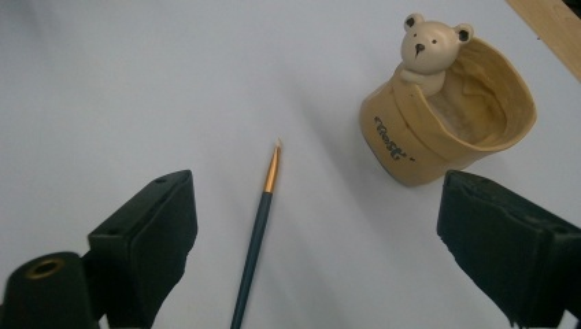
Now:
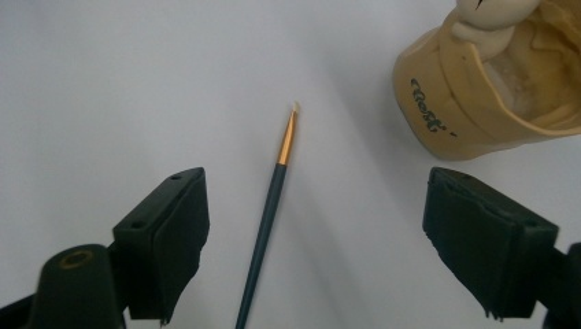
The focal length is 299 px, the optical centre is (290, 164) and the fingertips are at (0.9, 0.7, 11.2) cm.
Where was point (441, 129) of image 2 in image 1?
[403, 156]
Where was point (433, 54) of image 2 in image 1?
[389, 95]
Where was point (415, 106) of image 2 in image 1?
[380, 139]
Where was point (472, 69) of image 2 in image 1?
[418, 103]
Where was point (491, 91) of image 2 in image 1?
[434, 118]
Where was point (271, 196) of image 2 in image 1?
[259, 219]
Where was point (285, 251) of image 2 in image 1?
[272, 274]
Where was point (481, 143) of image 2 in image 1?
[435, 165]
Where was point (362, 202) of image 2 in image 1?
[341, 225]
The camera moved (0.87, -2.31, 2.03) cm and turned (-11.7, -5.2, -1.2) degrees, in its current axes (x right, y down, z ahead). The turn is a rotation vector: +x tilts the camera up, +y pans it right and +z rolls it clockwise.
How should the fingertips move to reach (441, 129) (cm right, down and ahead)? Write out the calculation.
In image 1: (403, 156)
Lens distortion: small
With the camera's turn undone = (403, 156) rotated by (11.7, 5.2, 1.2) degrees = (440, 95)
Shift in y = 95 - 129 = -34 px
Pixels from centre = 95 - 164 = -69 px
Depth = (focal length * move down - pixels from centre * move ahead) / shift = (299 * (-2.31) - (-69) * 2.03) / (-34) = (-690.69 - (-140.07)) / (-34) = -550.62 / (-34) = 16.2 cm
Right of the camera = (x - centre x) * depth / focal length = (441 - 290) * 16.2 / 299 = 8.2 cm
Down from the camera = (y - centre y) * depth / focal length = (129 - 164) * 16.2 / 299 = -1.9 cm
Offset = (right, down, depth) - fingertips = (8.2, -1.9, 16.2) - (0.9, 0.7, 11.2) = (7.3, -2.6, 5.0) cm
Would closing now pinch that exact spot? no
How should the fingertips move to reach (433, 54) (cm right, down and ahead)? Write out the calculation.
In image 1: (389, 95)
Lens distortion: small
With the camera's turn undone = (389, 95) rotated by (11.7, 5.2, 1.2) degrees = (431, 25)
Shift in y = 25 - 54 = -29 px
Pixels from centre = 25 - 164 = -139 px
Depth = (focal length * move down - pixels from centre * move ahead) / shift = (299 * (-2.31) - (-139) * 2.03) / (-29) = (-690.69 - (-282.17)) / (-29) = -408.52 / (-29) = 14.1 cm
Right of the camera = (x - centre x) * depth / focal length = (433 - 290) * 14.1 / 299 = 6.7 cm
Down from the camera = (y - centre y) * depth / focal length = (54 - 164) * 14.1 / 299 = -5.2 cm
Offset = (right, down, depth) - fingertips = (6.7, -5.2, 14.1) - (0.9, 0.7, 11.2) = (5.8, -5.9, 2.9) cm
Would closing now pinch that exact spot? no
